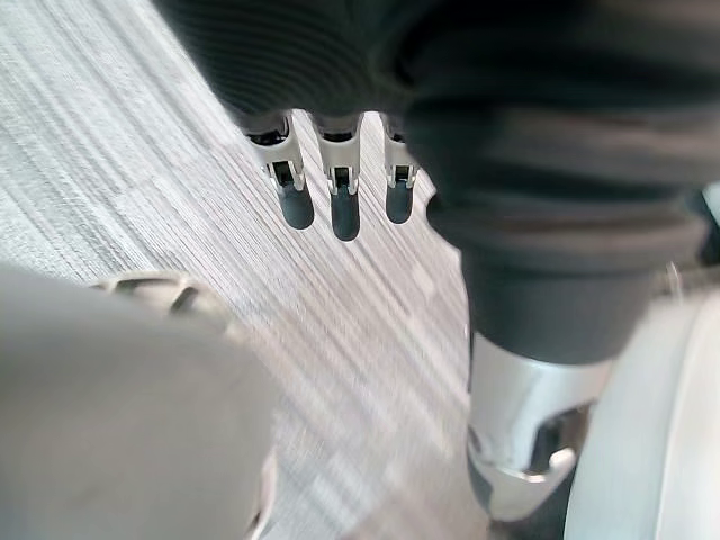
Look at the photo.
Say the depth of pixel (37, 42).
472 mm

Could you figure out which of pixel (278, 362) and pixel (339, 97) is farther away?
pixel (278, 362)

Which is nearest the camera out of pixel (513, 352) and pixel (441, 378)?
pixel (513, 352)

